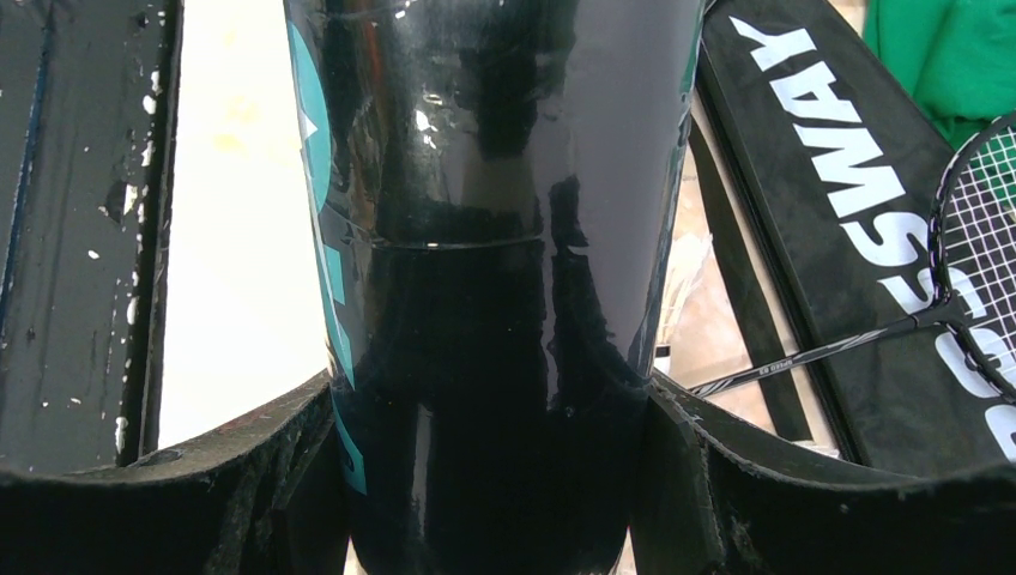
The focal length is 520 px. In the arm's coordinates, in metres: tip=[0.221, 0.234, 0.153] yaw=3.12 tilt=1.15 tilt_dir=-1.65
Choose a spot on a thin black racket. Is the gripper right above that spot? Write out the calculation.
Thin black racket: at (972, 224)
Going straight down, the gripper lands at: (494, 362)
Error right in the picture ≈ 0.310 m
Error up in the picture ≈ 0.106 m
Picture right, in the arm's axes = (cos(yaw), sin(yaw)) = (cos(3.12), sin(3.12)) = (-1.000, 0.022)
Picture up, in the arm's axes = (-sin(yaw), cos(yaw)) = (-0.022, -1.000)
Move = error right · picture right + error up · picture up = 0.310 · (-1.000, 0.022) + 0.106 · (-0.022, -1.000) = (-0.312, -0.099) m
Goal = tip + move = (0.221, 0.234) + (-0.312, -0.099) = (-0.091, 0.135) m
Distance to move = √((-0.312)² + (-0.099)²) = 0.327 m
Lined up (within 0.02 m)? 0.327 ≥ 0.02, so no
